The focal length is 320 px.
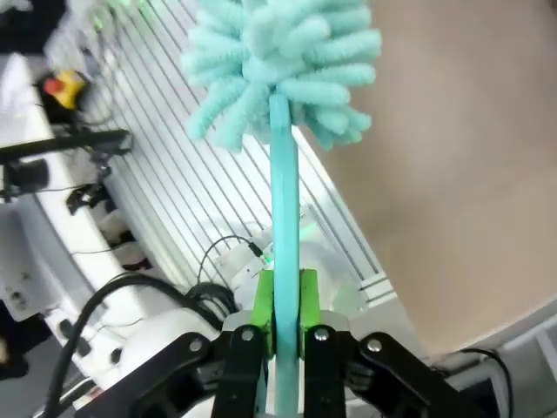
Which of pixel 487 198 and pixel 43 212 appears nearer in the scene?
pixel 487 198

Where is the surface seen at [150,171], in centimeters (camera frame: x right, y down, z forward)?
(-28.3, -9.8, 65.5)

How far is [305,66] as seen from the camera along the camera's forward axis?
111mm

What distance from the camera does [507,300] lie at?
1.168 feet

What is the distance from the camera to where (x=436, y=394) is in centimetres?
7.1

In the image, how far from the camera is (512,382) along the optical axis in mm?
1194

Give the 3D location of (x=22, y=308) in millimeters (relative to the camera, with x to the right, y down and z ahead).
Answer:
(-646, 235, 577)

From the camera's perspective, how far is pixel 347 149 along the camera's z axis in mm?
380

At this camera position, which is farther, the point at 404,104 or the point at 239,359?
the point at 404,104

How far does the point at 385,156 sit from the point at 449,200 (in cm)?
10.0

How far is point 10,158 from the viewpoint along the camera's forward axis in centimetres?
30.6

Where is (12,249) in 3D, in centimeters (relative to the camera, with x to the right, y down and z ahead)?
(-74.5, 9.6, 65.0)

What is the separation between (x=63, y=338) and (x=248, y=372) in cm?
107.4

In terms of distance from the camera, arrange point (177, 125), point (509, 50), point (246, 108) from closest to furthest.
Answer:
point (246, 108)
point (509, 50)
point (177, 125)

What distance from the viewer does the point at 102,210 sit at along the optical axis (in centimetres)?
68.5

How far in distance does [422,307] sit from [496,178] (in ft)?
0.672

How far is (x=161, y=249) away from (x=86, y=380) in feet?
2.128

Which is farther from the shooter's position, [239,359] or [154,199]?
[154,199]

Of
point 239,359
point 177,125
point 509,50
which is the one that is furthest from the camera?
point 177,125

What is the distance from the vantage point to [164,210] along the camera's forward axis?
671 mm

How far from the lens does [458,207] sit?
352 mm

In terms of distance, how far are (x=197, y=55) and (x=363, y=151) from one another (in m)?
0.295

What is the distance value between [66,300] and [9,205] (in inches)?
13.98
